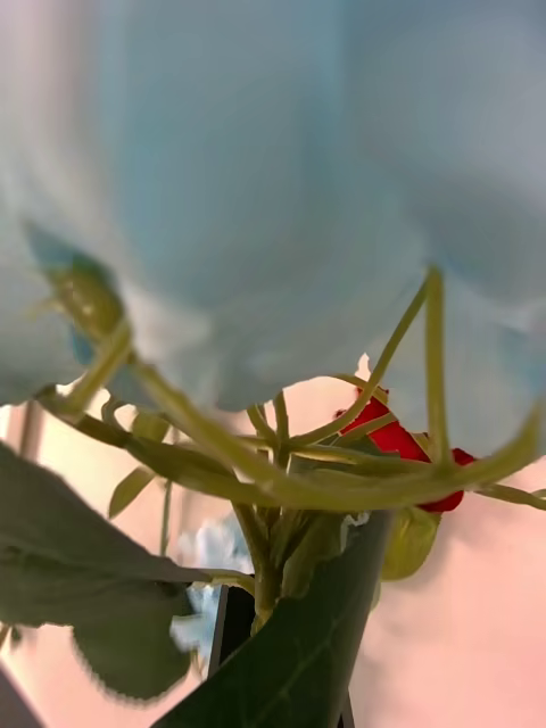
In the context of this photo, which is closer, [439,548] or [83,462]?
[439,548]

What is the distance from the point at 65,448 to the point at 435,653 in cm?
46.7

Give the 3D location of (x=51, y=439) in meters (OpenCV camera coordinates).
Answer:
(-0.285, 0.098, 0.588)

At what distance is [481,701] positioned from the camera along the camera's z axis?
0.841 ft

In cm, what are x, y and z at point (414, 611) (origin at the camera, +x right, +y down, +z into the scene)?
(9.5, 15.8, 28.4)

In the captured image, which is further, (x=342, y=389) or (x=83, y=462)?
(x=83, y=462)

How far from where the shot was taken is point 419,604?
28.3 centimetres

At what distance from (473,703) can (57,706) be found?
0.500 metres

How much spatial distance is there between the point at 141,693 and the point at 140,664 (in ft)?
0.073

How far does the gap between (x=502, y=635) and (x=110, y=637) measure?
23.1 centimetres

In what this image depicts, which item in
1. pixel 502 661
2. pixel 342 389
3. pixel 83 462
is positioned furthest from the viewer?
pixel 83 462

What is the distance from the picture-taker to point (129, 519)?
0.471 meters

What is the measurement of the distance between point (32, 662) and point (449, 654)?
54.9cm

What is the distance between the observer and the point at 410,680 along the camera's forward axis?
28.2 cm

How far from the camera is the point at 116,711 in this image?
457mm

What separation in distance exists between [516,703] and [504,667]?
0.70 inches

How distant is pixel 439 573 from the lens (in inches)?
10.91

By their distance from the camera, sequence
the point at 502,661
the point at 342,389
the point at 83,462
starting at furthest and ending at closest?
the point at 83,462 > the point at 342,389 > the point at 502,661

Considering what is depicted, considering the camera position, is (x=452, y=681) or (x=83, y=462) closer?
(x=452, y=681)

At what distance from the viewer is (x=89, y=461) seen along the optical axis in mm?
528

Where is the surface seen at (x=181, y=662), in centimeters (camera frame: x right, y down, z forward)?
(-5.7, 19.8, 29.4)

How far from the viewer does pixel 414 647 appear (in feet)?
0.926

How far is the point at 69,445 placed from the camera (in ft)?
1.832
